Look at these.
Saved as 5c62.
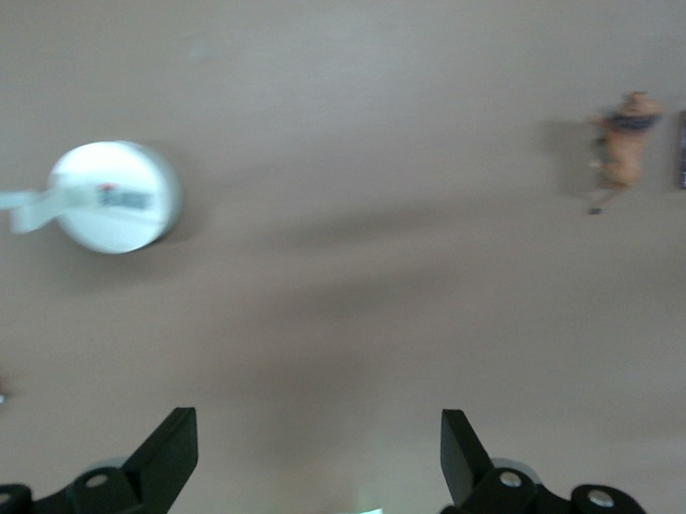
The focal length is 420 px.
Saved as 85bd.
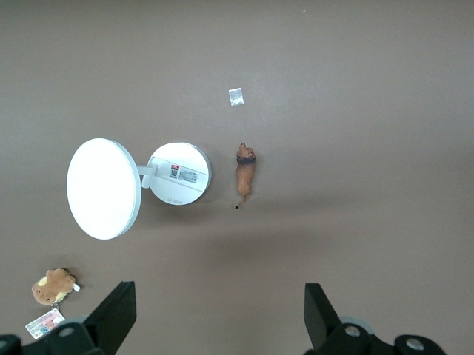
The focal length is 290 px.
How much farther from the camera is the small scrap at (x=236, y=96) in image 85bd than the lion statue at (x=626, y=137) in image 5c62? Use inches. 4.8 inches
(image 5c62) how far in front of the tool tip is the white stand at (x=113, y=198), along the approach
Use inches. 11.2 inches
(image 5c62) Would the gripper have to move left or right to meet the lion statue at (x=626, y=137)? right
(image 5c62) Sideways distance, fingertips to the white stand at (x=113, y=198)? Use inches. left: 9.4 inches
